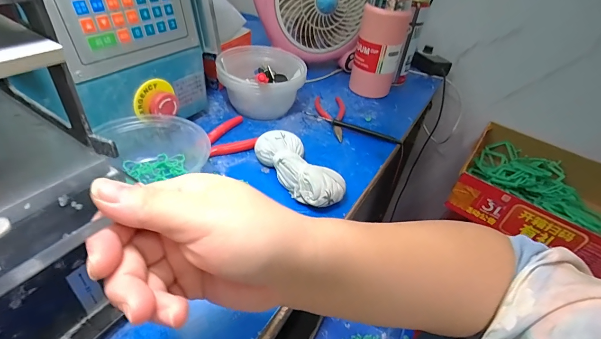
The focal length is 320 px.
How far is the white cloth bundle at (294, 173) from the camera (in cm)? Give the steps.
Edge pixels: (260, 135), (336, 203)
Real size ~ 12.6 cm
Size in the image = sqrt((336 - 260)**2 + (203 - 135)**2) = 102 px
Depth = focal length * real size / size in the image = 320 * 12.6 / 102 = 39.5 cm
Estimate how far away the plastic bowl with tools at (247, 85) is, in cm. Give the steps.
Edge pixels: (216, 75), (306, 75)
Real size ~ 14.7 cm
Size in the image = 306 - 216 = 90 px
Depth = focal length * real size / size in the image = 320 * 14.7 / 90 = 52.3 cm
